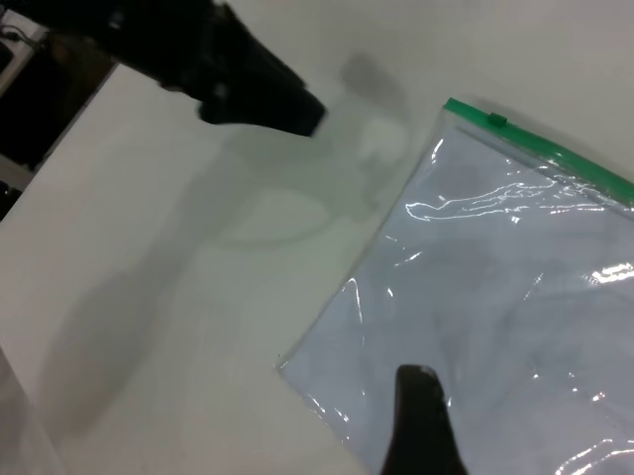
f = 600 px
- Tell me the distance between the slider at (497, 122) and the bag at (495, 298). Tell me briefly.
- I get 110 mm.
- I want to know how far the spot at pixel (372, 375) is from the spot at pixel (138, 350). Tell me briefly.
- My estimate is 221 mm.
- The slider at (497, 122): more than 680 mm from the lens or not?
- No
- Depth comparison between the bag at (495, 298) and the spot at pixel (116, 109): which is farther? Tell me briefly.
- The spot at pixel (116, 109), I'd say.
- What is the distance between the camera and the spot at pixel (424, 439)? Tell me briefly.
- Estimated at 95 mm.
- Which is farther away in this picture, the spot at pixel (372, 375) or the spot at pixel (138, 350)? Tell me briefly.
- The spot at pixel (138, 350) is further.
